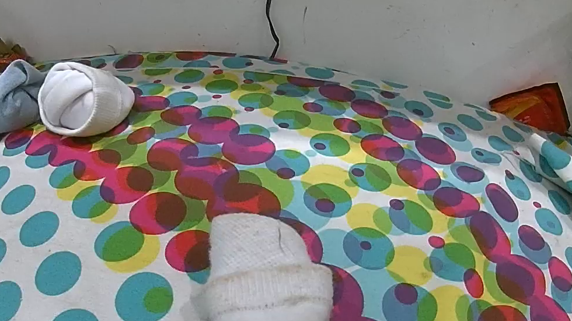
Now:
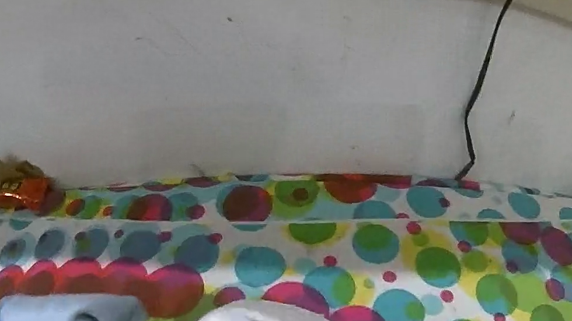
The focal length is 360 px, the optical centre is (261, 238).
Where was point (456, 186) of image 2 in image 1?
[267, 59]
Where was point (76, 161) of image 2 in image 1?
[47, 43]
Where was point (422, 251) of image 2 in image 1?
[216, 81]
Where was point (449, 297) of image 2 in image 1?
[218, 99]
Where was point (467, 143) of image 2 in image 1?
[271, 29]
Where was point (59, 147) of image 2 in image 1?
[39, 34]
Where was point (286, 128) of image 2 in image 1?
[160, 21]
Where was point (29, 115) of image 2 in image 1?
[26, 12]
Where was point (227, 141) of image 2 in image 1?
[129, 30]
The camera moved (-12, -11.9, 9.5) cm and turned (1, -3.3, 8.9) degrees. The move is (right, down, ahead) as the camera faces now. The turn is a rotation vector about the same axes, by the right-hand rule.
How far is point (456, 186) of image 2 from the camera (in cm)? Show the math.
In image 1: (267, 59)
Lens distortion: too large to triangulate
Depth by eye ≈ 19.4 cm
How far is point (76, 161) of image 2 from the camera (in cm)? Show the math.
In image 1: (47, 43)
Lens distortion: too large to triangulate
Depth by eye ≈ 22.6 cm
